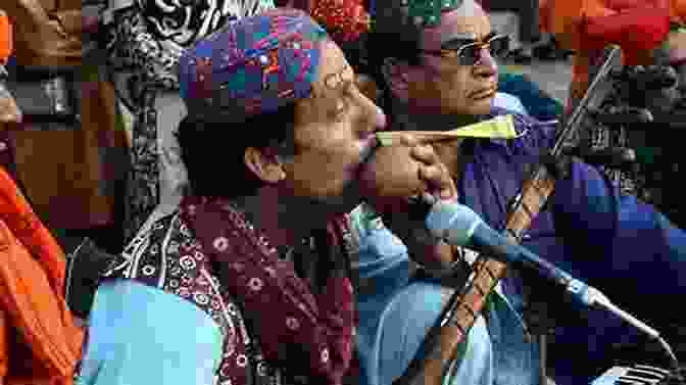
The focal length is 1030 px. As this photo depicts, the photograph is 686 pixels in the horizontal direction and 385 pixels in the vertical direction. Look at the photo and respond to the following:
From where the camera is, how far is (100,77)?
463cm

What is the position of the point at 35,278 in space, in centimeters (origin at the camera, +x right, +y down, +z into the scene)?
(-88, 24, 294)

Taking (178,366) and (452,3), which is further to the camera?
(452,3)

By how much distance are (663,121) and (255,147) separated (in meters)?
2.27

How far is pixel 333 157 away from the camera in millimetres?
2113

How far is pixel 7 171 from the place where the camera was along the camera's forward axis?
14.3 feet

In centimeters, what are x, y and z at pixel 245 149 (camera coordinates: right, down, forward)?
(-20, -9, 214)

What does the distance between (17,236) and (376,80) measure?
1.23m

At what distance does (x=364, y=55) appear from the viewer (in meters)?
3.44

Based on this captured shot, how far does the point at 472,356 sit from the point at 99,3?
8.94 feet

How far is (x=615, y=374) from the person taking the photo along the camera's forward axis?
8.23 ft

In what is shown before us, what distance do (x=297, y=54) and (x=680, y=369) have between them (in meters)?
0.97

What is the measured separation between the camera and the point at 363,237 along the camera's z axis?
2.77 meters

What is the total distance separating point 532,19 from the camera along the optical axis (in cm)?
880

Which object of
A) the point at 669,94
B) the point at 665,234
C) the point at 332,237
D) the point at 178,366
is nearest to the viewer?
the point at 178,366

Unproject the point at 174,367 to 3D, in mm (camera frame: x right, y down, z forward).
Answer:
(-303, 313, 1851)

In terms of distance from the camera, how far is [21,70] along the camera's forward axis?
438 centimetres

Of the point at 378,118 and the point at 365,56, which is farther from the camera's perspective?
the point at 365,56

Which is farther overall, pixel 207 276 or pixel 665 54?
pixel 665 54

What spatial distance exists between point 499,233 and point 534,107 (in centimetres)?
195

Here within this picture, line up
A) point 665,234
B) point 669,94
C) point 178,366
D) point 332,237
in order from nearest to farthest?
point 178,366, point 332,237, point 665,234, point 669,94

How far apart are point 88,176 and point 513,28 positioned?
5.14 meters

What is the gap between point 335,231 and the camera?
7.86 feet
